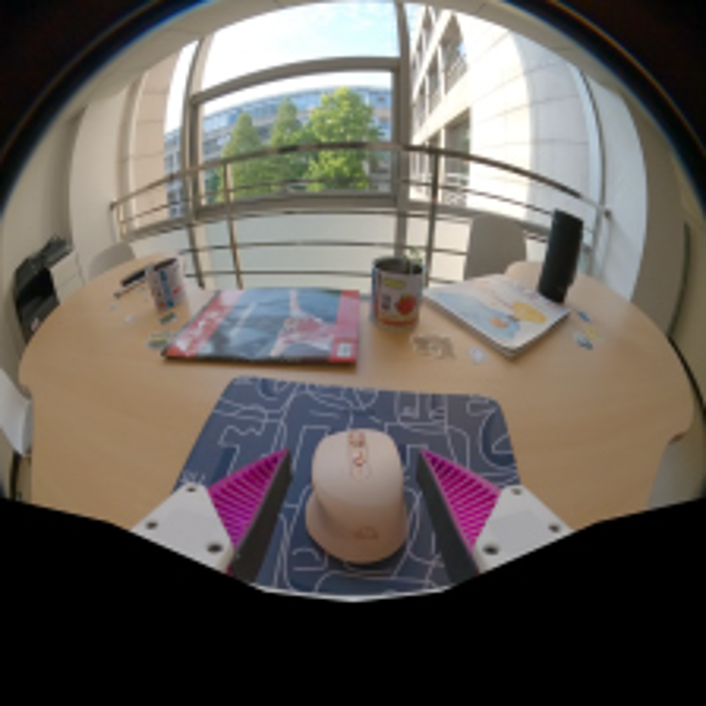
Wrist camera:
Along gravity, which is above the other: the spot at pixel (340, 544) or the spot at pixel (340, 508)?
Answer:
the spot at pixel (340, 508)
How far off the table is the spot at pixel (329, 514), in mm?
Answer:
39 mm
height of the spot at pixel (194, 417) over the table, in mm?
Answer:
0 mm
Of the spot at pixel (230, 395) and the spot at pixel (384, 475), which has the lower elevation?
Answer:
the spot at pixel (230, 395)
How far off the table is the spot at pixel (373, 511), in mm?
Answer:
46 mm
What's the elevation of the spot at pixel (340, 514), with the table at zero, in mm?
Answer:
44 mm
